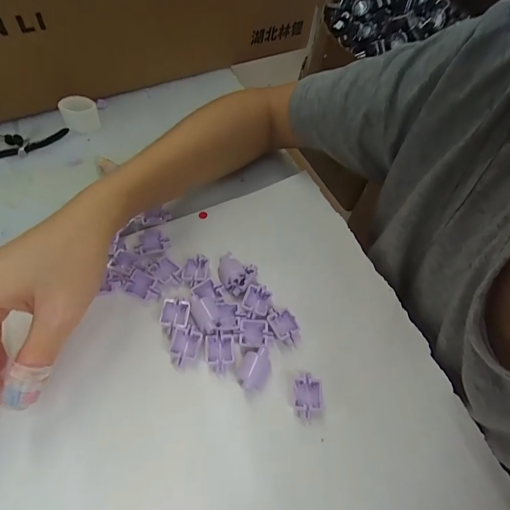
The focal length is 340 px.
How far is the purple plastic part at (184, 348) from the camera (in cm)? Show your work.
Edge pixels: (179, 326), (179, 367)
True size ≈ 2.9 cm
Size in the image = 367 - 326 = 41 px
Distance from the camera = focal length · true size / size in the image = 340 · 2.9 / 41 = 24.0 cm
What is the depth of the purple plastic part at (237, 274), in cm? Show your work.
Edge pixels: (219, 262), (256, 282)
True size ≈ 3.4 cm
Size in the image = √((256 - 219)² + (282 - 262)²) = 42 px
Distance from the camera = focal length · true size / size in the image = 340 · 3.4 / 42 = 27.5 cm
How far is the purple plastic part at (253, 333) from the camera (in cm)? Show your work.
Edge pixels: (238, 333), (272, 333)
True size ≈ 2.5 cm
Size in the image = 272 - 238 = 34 px
Distance from the camera = focal length · true size / size in the image = 340 · 2.5 / 34 = 25.0 cm
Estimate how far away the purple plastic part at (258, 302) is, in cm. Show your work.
Edge pixels: (259, 284), (259, 316)
True size ≈ 2.4 cm
Size in the image = 316 - 284 = 32 px
Distance from the camera = focal length · true size / size in the image = 340 · 2.4 / 32 = 25.5 cm
